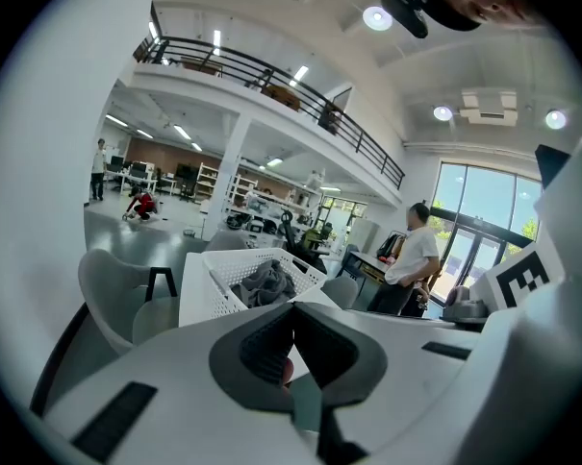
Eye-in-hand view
Prompt: What's the range from the camera to point (x=310, y=126)? No need to be exact.
Response: 2.5 m

Prompt: Quick one: depth of point (x=273, y=114)? No need to be exact.
Response: 2.2 m

Prompt: Give me the depth of point (x=333, y=139). No need to be exact.
Response: 2.8 m

Prompt: For point (x=237, y=143) and point (x=349, y=160), whose distance to the camera is larger?
Response: point (x=349, y=160)

Prompt: please estimate depth for point (x=268, y=227)
No need to be exact.
Response: 3.2 m

Prompt: Point (x=333, y=139) to point (x=349, y=160), how far? No need to be exact.
Response: 0.7 m

Prompt: is point (x=312, y=129) closer than 1.7 m to the camera
True or false?
Response: false

Prompt: Point (x=312, y=129) to point (x=268, y=227), how far? No need to be exact.
Response: 2.3 m

